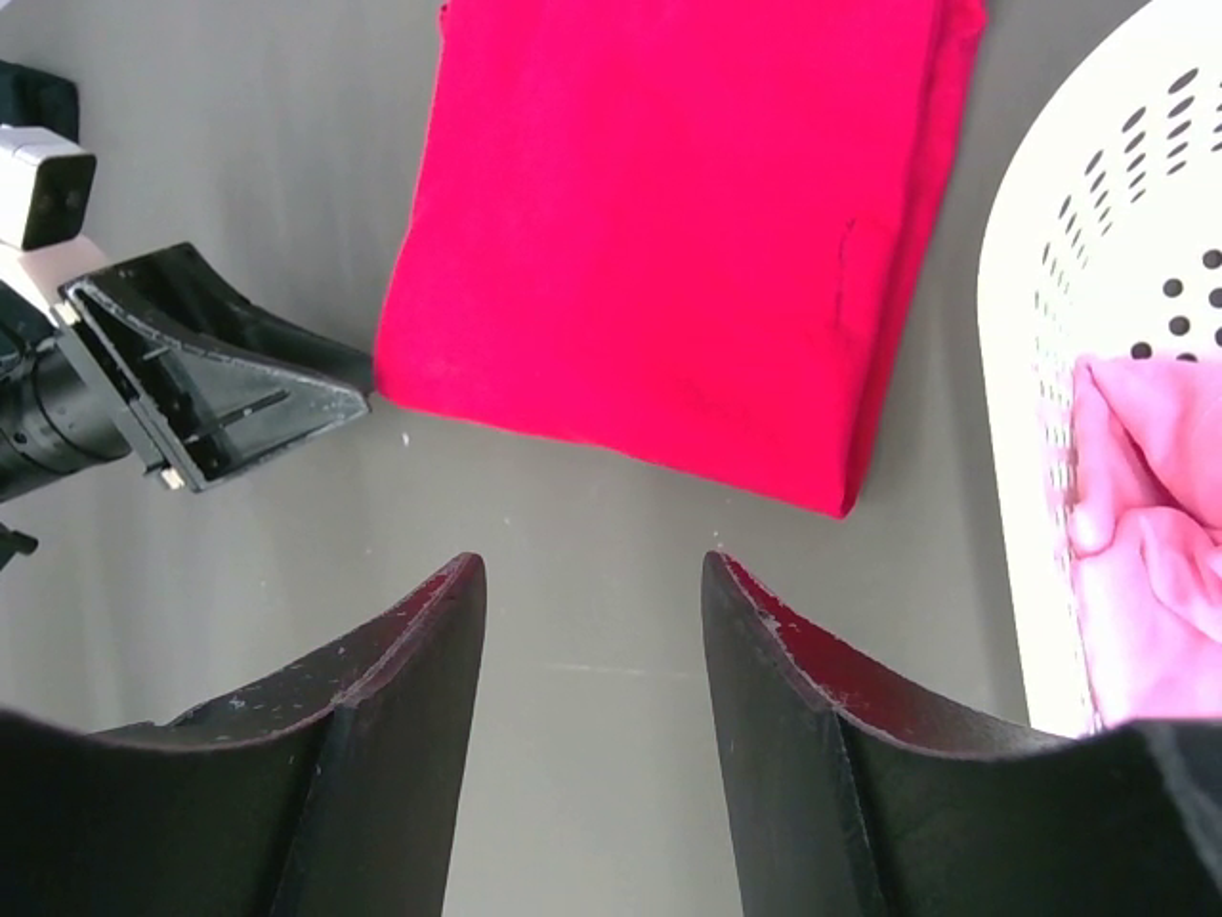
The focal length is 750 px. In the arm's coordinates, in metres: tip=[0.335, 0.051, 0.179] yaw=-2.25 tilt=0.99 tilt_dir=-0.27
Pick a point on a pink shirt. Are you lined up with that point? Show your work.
Pink shirt: pixel (1148, 533)
Going straight down, the gripper lands at: (814, 519)
Offset right in the picture: about 0.103 m
Offset up in the picture: about 0.003 m
Picture right, in the arm's axes = (cos(yaw), sin(yaw)) = (cos(-2.25), sin(-2.25)) = (-0.628, -0.778)
Picture up, in the arm's axes = (-sin(yaw), cos(yaw)) = (0.778, -0.628)
Move = offset right * picture right + offset up * picture up = 0.103 * (-0.628, -0.778) + 0.003 * (0.778, -0.628) = (-0.062, -0.082) m
Target = tip + move = (0.335, 0.051) + (-0.062, -0.082) = (0.273, -0.031) m
Distance to move = sqrt((-0.062)^2 + (-0.082)^2) = 0.103 m
Lined up (within 0.02 m)? 0.103 >= 0.02, so no
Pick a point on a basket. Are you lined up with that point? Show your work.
Basket: pixel (1098, 251)
Going straight down, the gripper lands at: (814, 519)
Offset right in the picture: about 0.093 m
Offset up in the picture: about 0.087 m
Picture right, in the arm's axes = (cos(yaw), sin(yaw)) = (cos(-2.25), sin(-2.25)) = (-0.628, -0.778)
Picture up, in the arm's axes = (-sin(yaw), cos(yaw)) = (0.778, -0.628)
Move = offset right * picture right + offset up * picture up = 0.093 * (-0.628, -0.778) + 0.087 * (0.778, -0.628) = (0.009, -0.127) m
Target = tip + move = (0.335, 0.051) + (0.009, -0.127) = (0.344, -0.076) m
Distance to move = sqrt(0.009^2 + (-0.127)^2) = 0.127 m
Lined up (within 0.02 m)? 0.127 >= 0.02, so no
